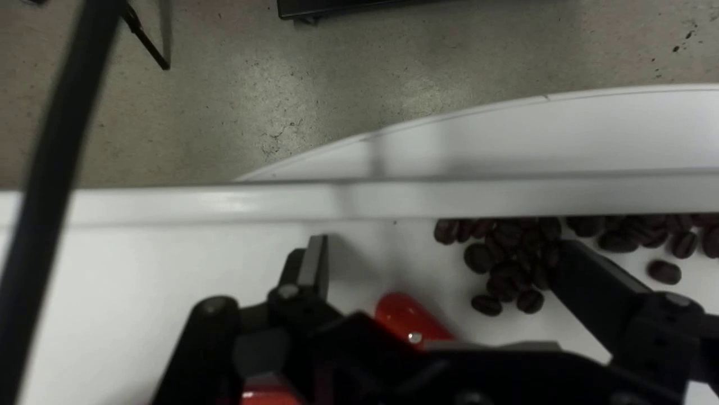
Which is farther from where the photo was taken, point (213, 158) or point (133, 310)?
point (213, 158)

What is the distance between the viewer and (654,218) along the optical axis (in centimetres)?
14.0

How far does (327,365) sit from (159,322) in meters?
0.090

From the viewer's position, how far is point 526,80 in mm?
833

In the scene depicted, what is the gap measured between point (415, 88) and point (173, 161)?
569mm

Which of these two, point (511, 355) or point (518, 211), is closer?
point (511, 355)

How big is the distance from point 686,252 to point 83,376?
22.5 centimetres

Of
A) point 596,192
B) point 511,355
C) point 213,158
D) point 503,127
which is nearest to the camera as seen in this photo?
point 511,355

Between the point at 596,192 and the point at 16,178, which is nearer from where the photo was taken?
the point at 596,192

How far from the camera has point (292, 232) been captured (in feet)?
0.484

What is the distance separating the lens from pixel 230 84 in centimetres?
89.6

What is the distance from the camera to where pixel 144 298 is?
0.153 meters

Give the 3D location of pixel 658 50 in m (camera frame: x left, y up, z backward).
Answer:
(-0.586, 0.297, -0.805)

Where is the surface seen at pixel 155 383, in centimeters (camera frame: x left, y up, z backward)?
(7.9, -7.0, -16.0)

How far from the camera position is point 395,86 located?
86.1 centimetres

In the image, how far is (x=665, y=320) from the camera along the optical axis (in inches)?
4.09

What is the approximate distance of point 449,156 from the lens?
0.146 metres

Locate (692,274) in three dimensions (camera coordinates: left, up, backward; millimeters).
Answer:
(-118, -26, -146)

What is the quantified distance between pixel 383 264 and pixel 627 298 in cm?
7.5

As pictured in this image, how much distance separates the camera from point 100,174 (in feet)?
3.178

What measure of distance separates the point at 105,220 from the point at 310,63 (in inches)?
31.50

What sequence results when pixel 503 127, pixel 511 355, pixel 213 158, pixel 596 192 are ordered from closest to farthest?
pixel 511 355 < pixel 596 192 < pixel 503 127 < pixel 213 158

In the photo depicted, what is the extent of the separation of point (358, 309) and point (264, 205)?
0.182 feet
